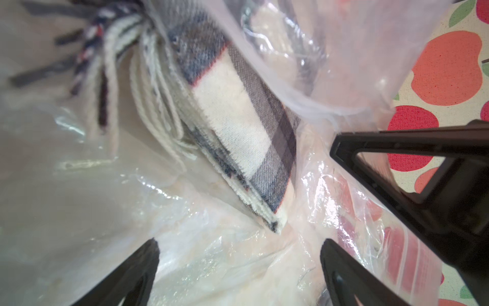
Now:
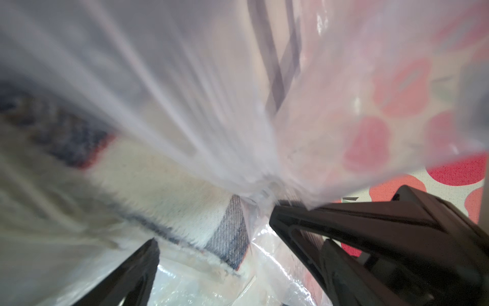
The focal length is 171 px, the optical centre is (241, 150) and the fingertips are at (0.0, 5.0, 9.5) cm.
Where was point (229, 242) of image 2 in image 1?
[273, 177]
